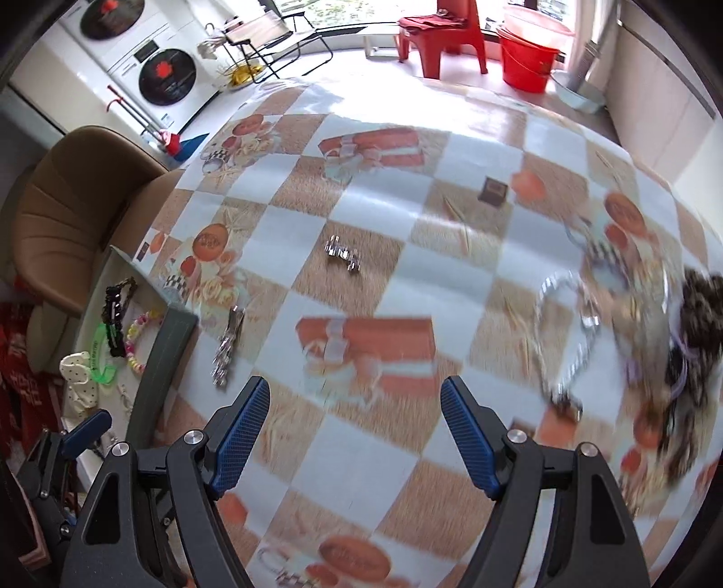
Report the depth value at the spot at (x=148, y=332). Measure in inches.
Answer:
9.0 inches
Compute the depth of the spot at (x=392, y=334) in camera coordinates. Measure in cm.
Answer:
17.6 centimetres
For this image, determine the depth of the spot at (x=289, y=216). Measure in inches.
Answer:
8.8 inches
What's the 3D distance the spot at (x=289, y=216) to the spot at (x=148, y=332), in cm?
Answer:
18.8 centimetres
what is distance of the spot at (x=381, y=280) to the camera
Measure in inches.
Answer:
7.4 inches
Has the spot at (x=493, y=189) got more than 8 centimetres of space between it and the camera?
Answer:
yes
